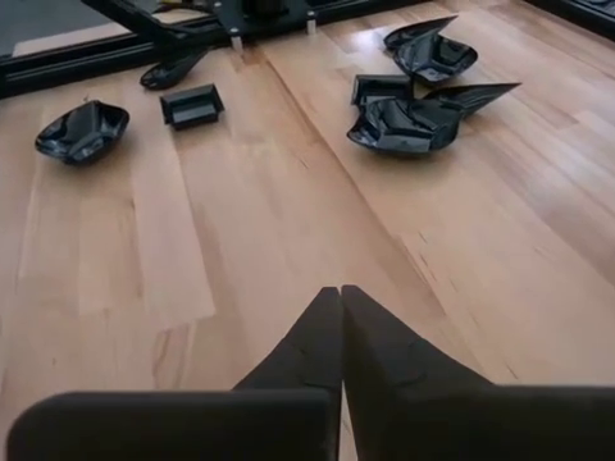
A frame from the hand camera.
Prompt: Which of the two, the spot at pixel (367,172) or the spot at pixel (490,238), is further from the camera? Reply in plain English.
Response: The spot at pixel (367,172) is the farther one.

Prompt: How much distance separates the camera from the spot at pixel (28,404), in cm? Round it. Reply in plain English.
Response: Close to 24 centimeters.

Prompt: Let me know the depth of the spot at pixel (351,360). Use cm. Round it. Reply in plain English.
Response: The camera is 9 centimeters from the spot at pixel (351,360).

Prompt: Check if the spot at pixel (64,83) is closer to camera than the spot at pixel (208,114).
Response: no

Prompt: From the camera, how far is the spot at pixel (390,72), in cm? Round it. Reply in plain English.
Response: 49 centimeters or so.

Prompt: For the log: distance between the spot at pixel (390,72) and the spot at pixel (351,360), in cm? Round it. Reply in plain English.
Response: My estimate is 46 centimeters.

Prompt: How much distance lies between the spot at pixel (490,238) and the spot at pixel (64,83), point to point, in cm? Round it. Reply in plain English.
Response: approx 53 centimeters

